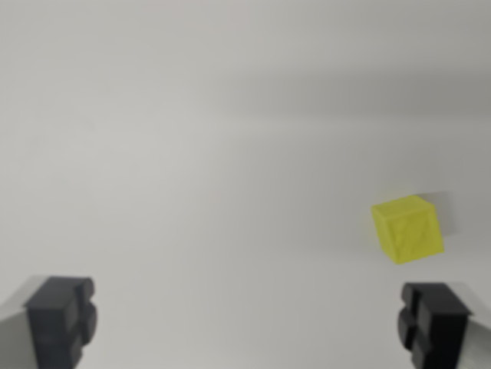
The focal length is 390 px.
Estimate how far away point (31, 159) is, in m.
0.47
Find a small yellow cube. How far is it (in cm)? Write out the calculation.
Location: (409, 228)
Edges: (400, 199), (416, 259)
Apparent size = √((416 − 400)² + (259 − 199)²) = 62 px
Physical size ≈ 6.9 cm
Distance from the camera = focal length × physical size ÷ apparent size = 390 × 6.9 ÷ 62 = 43.4 cm
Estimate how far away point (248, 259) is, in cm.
48.5
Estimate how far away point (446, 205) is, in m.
0.46
